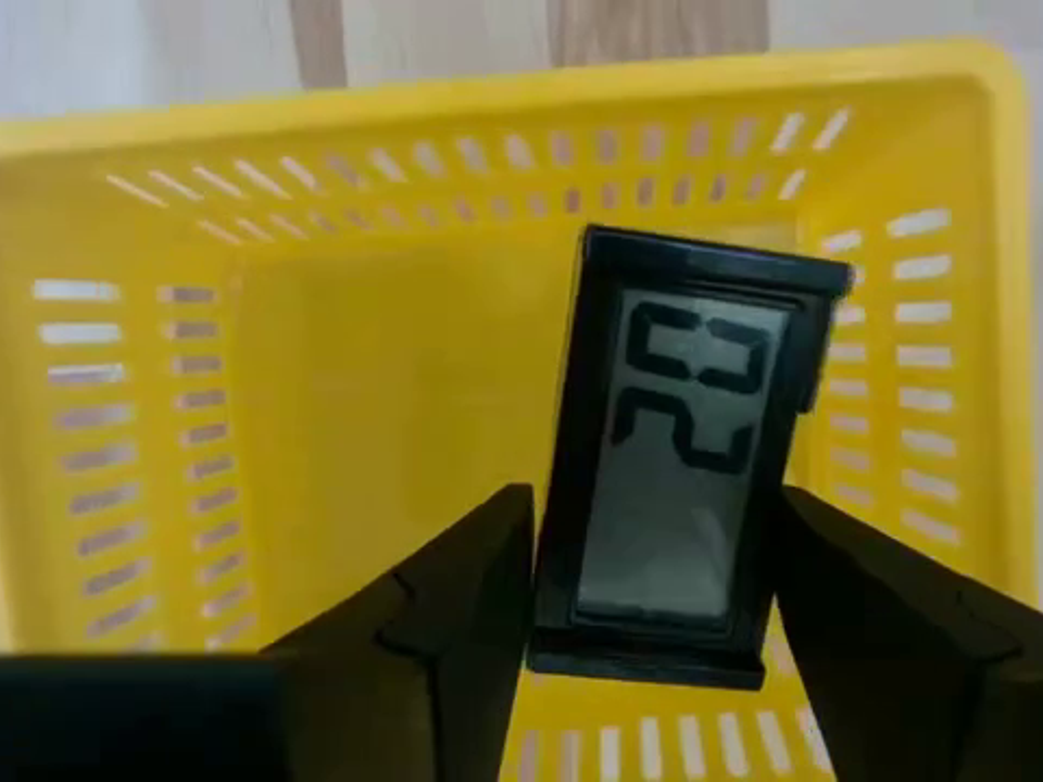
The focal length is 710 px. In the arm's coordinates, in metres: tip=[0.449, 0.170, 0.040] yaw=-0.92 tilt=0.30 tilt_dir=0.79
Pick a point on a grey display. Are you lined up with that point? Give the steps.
Grey display: at (696, 344)
Spot straight below the gripper: (657, 515)
Offset right in the image ≈ 0.004 m
Offset up in the image ≈ 0.026 m
Image right, in the arm's axes = (cos(yaw), sin(yaw)) = (cos(-0.92), sin(-0.92)) = (0.606, -0.796)
Image up, in the arm's axes = (-sin(yaw), cos(yaw)) = (0.796, 0.606)
Move = offset right × image right + offset up × image up = 0.004 × (0.606, -0.796) + 0.026 × (0.796, 0.606) = (0.023, 0.013) m
Goal = tip + move = (0.449, 0.170) + (0.023, 0.013) = (0.472, 0.183) m
Distance to move = √(0.023² + 0.013²) = 0.026 m
Lined up (within 0.02 m)? 0.026 ≥ 0.02, so no
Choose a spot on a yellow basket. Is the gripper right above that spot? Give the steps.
Yellow basket: at (255, 281)
Spot straight below the gripper: (657, 515)
Offset right in the image ≈ -0.085 m
Offset up in the image ≈ 0.041 m
Image right, in the arm's axes = (cos(yaw), sin(yaw)) = (cos(-0.92), sin(-0.92)) = (0.606, -0.796)
Image up, in the arm's axes = (-sin(yaw), cos(yaw)) = (0.796, 0.606)
Move = offset right × image right + offset up × image up = -0.085 × (0.606, -0.796) + 0.041 × (0.796, 0.606) = (-0.019, 0.093) m
Goal = tip + move = (0.449, 0.170) + (-0.019, 0.093) = (0.430, 0.263) m
Distance to move = √((-0.019)² + 0.093²) = 0.095 m
Lined up (within 0.02 m)? 0.095 ≥ 0.02, so no
